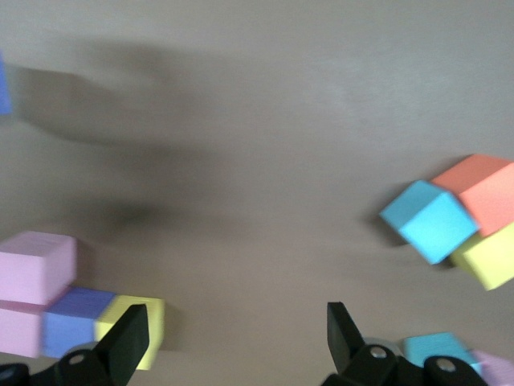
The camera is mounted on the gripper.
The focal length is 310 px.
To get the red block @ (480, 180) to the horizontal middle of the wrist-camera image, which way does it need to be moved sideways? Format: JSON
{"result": "left"}
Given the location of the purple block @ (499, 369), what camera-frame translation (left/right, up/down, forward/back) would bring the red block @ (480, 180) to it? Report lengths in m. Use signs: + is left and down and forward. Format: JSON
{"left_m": -0.089, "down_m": 0.246, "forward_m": 0.091}
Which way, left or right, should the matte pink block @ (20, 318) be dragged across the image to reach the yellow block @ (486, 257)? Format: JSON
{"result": "right"}
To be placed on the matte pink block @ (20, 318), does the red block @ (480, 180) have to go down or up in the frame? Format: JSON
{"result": "down"}
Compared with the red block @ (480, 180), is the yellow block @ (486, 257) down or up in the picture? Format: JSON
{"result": "down"}
